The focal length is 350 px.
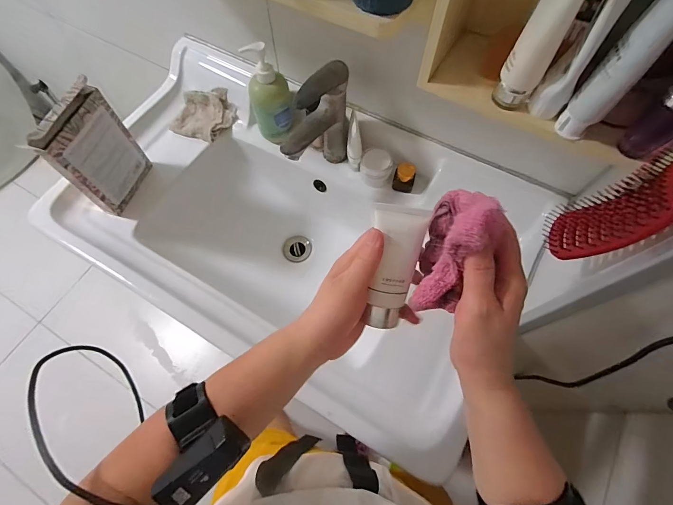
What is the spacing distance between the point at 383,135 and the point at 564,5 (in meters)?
0.348

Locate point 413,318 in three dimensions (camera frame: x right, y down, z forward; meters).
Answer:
(0.075, 0.064, 0.340)

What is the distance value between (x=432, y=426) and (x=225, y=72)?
763mm

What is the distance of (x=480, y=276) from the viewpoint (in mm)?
259

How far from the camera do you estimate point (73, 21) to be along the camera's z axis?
118.8 cm

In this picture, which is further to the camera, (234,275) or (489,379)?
(234,275)

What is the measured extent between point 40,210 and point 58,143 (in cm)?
18.5

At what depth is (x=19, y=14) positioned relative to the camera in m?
1.121

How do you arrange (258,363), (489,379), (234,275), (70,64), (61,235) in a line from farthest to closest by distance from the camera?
(70,64)
(234,275)
(61,235)
(258,363)
(489,379)

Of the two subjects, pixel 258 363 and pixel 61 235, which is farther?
pixel 61 235

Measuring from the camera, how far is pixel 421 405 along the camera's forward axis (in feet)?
1.613

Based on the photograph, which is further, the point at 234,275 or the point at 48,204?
the point at 234,275

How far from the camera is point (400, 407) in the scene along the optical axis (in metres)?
0.501

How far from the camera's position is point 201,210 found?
70.8cm

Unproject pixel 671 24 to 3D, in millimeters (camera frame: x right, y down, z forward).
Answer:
(230, -156, 237)

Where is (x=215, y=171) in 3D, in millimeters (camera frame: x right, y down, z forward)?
(-246, -166, 706)

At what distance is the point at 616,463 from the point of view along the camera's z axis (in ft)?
1.656

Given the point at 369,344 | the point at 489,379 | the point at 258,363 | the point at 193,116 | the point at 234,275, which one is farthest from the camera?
the point at 234,275

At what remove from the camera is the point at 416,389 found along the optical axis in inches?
19.81

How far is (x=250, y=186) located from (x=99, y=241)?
0.296 m

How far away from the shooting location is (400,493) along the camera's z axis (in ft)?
1.252

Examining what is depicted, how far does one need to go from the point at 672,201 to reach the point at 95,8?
1659mm

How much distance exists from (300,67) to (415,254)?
0.488 meters
